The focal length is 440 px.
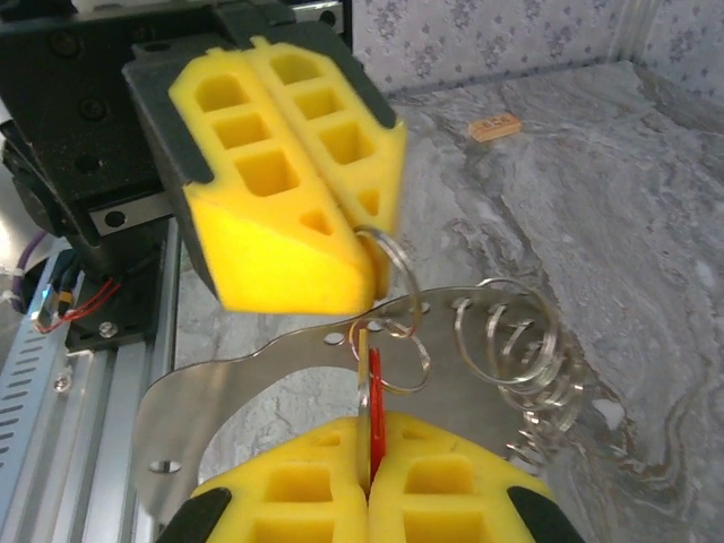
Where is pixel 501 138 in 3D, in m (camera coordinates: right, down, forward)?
(0.176, -0.170, 0.561)

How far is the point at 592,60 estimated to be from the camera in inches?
29.77

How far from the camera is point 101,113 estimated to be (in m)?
0.11

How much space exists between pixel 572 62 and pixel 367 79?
2.631ft

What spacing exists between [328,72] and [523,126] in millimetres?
544

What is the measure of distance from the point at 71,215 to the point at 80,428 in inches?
9.92

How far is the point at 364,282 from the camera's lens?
0.08 metres

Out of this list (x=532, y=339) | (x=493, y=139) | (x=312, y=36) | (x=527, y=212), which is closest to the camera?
(x=312, y=36)

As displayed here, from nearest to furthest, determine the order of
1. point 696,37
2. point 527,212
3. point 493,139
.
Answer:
point 527,212, point 493,139, point 696,37

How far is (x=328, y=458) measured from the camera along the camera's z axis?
7.3 centimetres

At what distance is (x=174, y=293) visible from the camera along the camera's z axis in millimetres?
398

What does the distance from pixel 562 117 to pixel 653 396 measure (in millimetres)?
421

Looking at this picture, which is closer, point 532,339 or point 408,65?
point 532,339

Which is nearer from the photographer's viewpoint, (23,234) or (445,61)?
(23,234)

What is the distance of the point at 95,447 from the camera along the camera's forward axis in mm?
300

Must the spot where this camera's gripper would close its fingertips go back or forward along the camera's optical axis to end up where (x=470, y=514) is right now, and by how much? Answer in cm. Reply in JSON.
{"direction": "back", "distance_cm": 3.5}

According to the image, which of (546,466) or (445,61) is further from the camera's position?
(445,61)

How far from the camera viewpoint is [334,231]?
83 mm

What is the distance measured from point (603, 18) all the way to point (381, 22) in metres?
0.38

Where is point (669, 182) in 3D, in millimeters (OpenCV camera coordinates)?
(331, -97, 474)

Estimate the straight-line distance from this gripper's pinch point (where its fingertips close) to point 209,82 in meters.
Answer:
0.08

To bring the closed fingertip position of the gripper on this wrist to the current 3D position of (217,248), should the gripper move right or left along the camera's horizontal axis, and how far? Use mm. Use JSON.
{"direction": "left", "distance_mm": 30}

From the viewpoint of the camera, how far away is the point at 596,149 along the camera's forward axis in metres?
0.53

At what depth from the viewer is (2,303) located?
40.1 cm

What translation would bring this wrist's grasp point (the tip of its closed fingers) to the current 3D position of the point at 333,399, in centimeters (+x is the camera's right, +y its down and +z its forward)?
(-2.3, 5.6, 22.1)

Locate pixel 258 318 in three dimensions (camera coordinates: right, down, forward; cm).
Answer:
(-8.8, 3.9, 37.2)

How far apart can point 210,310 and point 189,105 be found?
1.031 feet
